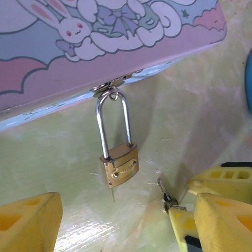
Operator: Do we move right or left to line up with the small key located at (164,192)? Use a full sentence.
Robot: With the gripper as reference, the small key located at (164,192) sits to the right.
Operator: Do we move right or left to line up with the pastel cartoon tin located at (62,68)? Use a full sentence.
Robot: With the gripper as reference, the pastel cartoon tin located at (62,68) sits to the left.
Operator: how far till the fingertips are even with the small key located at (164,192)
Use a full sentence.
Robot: Only counting the approach direction, the small key located at (164,192) is forward of the fingertip plane by 6.5 cm.
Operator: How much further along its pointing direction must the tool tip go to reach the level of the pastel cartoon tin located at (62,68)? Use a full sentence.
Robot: Looking down the gripper's axis, the fingertips are behind the pastel cartoon tin located at (62,68) by 1.2 cm.
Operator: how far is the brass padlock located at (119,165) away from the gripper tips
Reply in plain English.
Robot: Straight-line range from the fingertips to the brass padlock located at (119,165): 5.2 cm.
